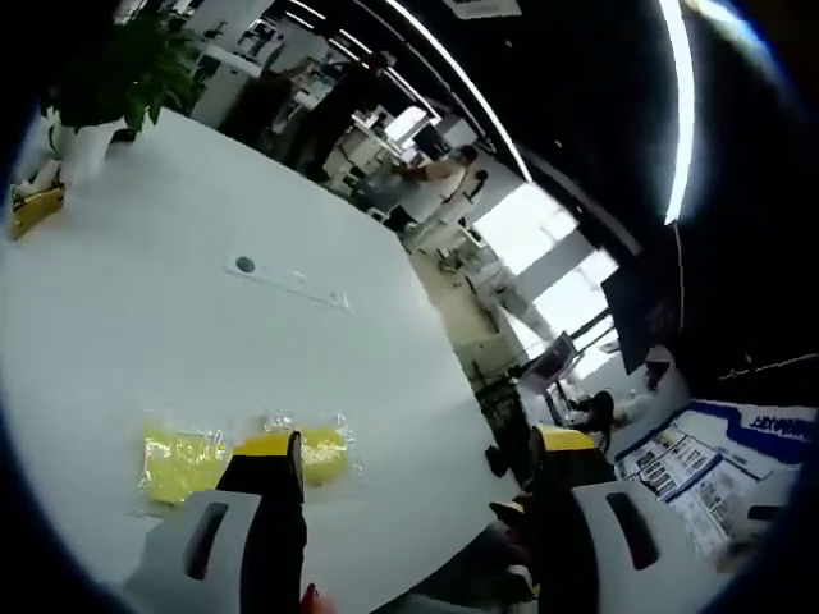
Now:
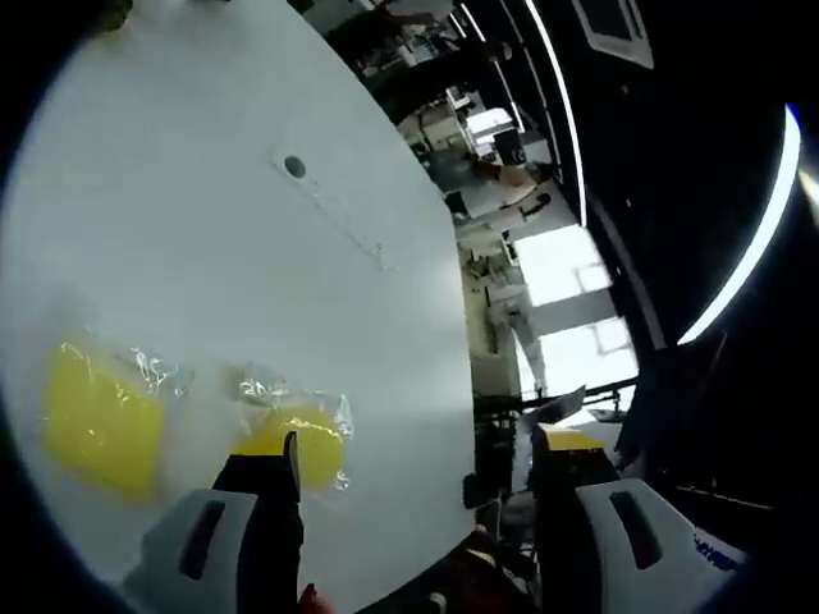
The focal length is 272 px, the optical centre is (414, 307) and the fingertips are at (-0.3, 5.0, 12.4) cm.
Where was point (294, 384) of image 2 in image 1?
[308, 415]
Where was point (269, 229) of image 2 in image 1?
[246, 318]
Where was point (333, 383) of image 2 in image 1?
[335, 405]
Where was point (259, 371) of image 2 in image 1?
[275, 412]
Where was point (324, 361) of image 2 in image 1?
[321, 393]
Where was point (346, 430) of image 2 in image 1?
[351, 438]
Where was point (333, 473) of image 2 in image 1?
[348, 473]
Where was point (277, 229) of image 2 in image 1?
[252, 315]
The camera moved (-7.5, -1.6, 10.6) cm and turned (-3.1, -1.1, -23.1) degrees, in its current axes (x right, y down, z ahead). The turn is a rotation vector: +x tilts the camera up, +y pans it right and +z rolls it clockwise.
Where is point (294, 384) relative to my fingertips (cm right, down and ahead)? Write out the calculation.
Match in image 1: (308, 415)
Lens distortion: noticeable, but triangulation still works here
Corrected for the turn = (308, 415) rotated by (3.1, 1.1, 23.1) degrees = (285, 350)
Disparity in y = 350 - 384 = -34 px
Pixels from centre = 350 - 307 = 43 px
Depth = (focal length × move down - pixels from centre × move ahead) / disparity = (272 × (-1.6) - 43 × 10.6) / (-34) = (-435.2 - 455.8) / (-34) = -891 / (-34) = 26.2 cm
Right of the camera ≈ -12.8 cm
Down from the camera ≈ 8.3 cm
Offset = (right, down, depth) - fingertips = (-12.8, 8.3, 26.2) - (-0.3, 5.0, 12.4) = (-12.5, 3.3, 13.8) cm
Would closing now pinch that exact spot? no
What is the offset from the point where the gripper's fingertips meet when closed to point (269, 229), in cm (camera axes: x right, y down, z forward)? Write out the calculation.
Match in image 1: (246, 318)
Lens distortion: too large to triangulate
Estimated depth ≈ 27.3 cm
Right of the camera ≈ -16.8 cm
Down from the camera ≈ -9.0 cm
Offset = (right, down, depth) - fingertips = (-16.8, -9.0, 27.3) - (-0.3, 5.0, 12.4) = (-16.5, -14.0, 14.9) cm
Would closing now pinch that exact spot? no
